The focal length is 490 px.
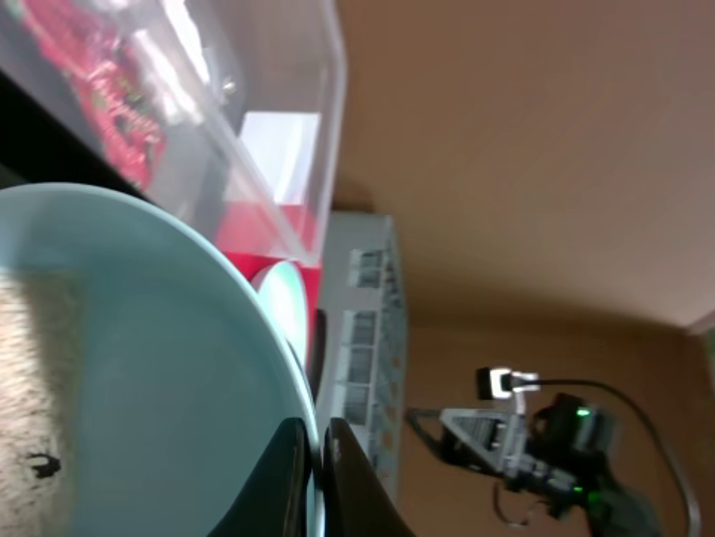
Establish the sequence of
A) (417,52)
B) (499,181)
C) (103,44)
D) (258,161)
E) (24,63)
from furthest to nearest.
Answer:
(499,181) → (417,52) → (258,161) → (103,44) → (24,63)

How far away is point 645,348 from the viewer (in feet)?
3.82

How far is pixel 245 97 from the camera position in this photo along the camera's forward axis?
0.38m

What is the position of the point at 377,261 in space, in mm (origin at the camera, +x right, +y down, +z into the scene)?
(27, -9, 698)

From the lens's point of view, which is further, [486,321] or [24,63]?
[486,321]

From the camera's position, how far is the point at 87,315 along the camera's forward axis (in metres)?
0.14

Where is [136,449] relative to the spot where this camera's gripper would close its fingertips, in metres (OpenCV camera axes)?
(-0.055, 0.018, 0.039)

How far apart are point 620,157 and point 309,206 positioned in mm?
485

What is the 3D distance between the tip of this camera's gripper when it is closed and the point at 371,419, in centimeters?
55.0

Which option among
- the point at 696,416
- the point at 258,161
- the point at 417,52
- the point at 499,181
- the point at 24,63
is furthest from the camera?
the point at 696,416

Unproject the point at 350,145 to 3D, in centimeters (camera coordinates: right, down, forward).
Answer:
(-1.1, -16.6, 65.8)

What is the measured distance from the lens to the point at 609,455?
1.902 feet

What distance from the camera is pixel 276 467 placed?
0.231 ft

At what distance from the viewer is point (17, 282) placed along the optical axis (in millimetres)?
131

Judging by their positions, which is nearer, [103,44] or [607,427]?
[103,44]

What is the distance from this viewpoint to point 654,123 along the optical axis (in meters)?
0.58

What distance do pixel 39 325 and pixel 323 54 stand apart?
1.006ft

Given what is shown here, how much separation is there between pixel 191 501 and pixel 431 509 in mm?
1136

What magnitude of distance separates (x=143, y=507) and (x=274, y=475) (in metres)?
0.09

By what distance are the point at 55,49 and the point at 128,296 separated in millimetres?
147

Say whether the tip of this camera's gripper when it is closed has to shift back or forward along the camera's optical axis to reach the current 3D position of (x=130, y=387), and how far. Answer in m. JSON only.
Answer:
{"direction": "forward", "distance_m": 0.042}

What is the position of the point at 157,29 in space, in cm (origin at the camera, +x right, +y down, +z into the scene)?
(-6.2, -7.3, 14.3)

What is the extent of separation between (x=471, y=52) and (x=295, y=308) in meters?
0.34

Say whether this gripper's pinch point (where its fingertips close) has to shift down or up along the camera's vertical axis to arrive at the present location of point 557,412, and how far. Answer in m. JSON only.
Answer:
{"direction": "down", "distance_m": 0.138}

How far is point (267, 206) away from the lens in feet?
0.82

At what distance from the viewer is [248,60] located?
1.279 feet
